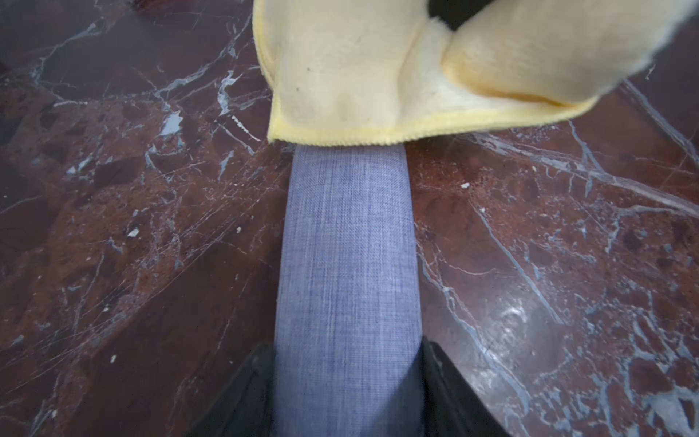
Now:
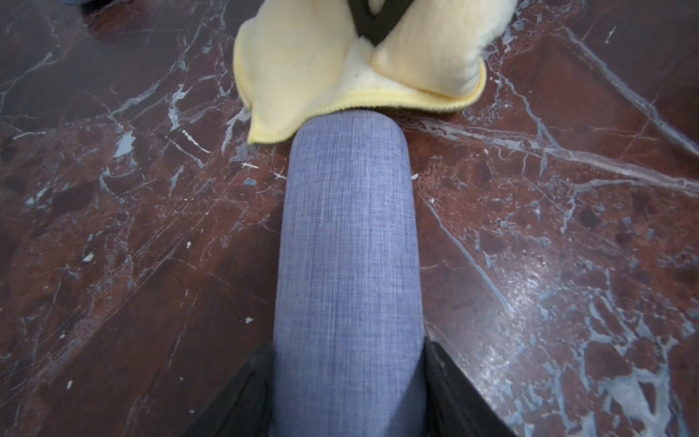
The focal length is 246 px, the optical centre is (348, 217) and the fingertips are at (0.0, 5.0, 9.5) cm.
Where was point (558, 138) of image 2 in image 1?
[602, 163]
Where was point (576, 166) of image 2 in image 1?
[619, 191]
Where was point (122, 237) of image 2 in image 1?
[169, 216]
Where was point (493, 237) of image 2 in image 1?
[542, 250]
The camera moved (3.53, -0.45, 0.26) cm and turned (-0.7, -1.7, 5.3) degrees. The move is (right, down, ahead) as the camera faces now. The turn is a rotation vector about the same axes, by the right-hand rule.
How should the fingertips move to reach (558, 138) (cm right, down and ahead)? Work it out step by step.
Match in image 1: (602, 163)
Lens distortion: small
Corrected for the turn = (602, 163) rotated by (0.7, 1.7, -5.3) degrees = (612, 134)
Shift in x = 612 - 558 = 54 px
Pixels from centre = 612 - 348 = 264 px
Depth = (focal length * move right - pixels from centre * move ahead) / shift = (246 * 3.53 - 264 * 0.26) / 54 = (868.38 - 68.64) / 54 = 799.74 / 54 = 14.8 cm
Right of the camera ≈ 12.7 cm
Down from the camera ≈ -4.5 cm
Offset = (right, down, depth) - fingertips = (12.7, -4.5, 14.8) - (0.0, 5.0, 9.5) = (12.7, -9.5, 5.3) cm
Between the fingers? no
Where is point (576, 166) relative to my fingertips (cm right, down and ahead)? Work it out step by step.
Match in image 1: (619, 191)
Lens distortion: small
Corrected for the turn = (619, 191) rotated by (0.7, 1.7, -5.3) degrees = (632, 161)
Shift in x = 632 - 576 = 56 px
Pixels from centre = 632 - 348 = 284 px
Depth = (focal length * move right - pixels from centre * move ahead) / shift = (246 * 3.53 - 284 * 0.26) / 56 = (868.38 - 73.84) / 56 = 794.54 / 56 = 14.2 cm
Right of the camera = (x - centre x) * depth / focal length = (576 - 348) * 14.2 / 246 = 13.2 cm
Down from the camera = (y - centre y) * depth / focal length = (166 - 217) * 14.2 / 246 = -2.9 cm
Offset = (right, down, depth) - fingertips = (13.2, -2.9, 14.2) - (0.0, 5.0, 9.5) = (13.2, -7.9, 4.7) cm
Between the fingers? no
